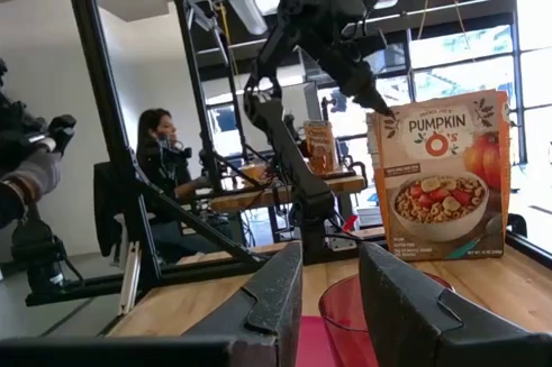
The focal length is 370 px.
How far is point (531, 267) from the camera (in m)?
0.591
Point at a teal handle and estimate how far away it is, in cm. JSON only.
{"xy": [469, 246], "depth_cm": 65.8}
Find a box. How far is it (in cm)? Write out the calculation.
Location: (444, 166)
Endpoints: (439, 99), (447, 258)
Size in the image = sqrt((447 - 439)^2 + (258 - 99)^2) = 159 px
True size: about 28.4 cm
Depth = focal length * true size / size in the image = 370 * 28.4 / 159 = 66.1 cm
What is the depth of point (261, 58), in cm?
75.6
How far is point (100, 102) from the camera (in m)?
0.716
